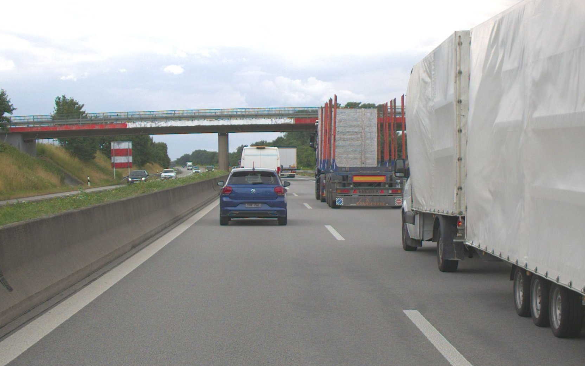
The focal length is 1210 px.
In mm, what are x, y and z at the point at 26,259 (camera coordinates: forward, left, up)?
(12922, 2849, -818)

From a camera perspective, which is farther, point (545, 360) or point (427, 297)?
point (427, 297)

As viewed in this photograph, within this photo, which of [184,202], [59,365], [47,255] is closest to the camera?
[59,365]

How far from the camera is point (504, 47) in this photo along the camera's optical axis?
41.1 feet

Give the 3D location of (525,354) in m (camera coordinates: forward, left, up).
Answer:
(9.81, -1.89, -1.38)

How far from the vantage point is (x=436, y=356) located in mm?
9711

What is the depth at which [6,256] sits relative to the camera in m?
12.0

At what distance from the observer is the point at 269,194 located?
2868 centimetres

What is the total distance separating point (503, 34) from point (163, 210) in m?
16.0

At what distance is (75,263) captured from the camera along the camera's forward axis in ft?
50.1

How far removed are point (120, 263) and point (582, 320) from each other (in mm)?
10004

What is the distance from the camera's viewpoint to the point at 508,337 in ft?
35.4

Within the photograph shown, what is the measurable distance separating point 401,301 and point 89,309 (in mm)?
3504

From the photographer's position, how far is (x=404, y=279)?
1627 cm

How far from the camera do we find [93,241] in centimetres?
1741

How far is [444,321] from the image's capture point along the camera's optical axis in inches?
469

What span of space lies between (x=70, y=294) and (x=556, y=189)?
20.4ft

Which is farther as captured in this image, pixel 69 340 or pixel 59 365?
pixel 69 340

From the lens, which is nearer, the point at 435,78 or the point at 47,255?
the point at 47,255

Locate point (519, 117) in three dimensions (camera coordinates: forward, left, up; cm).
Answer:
(1187, -223, 63)

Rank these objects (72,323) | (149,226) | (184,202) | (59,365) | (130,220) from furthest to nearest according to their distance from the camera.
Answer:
(184,202) → (149,226) → (130,220) → (72,323) → (59,365)

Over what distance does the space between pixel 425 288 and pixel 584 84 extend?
5755 mm

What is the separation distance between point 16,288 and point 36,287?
0.73 meters
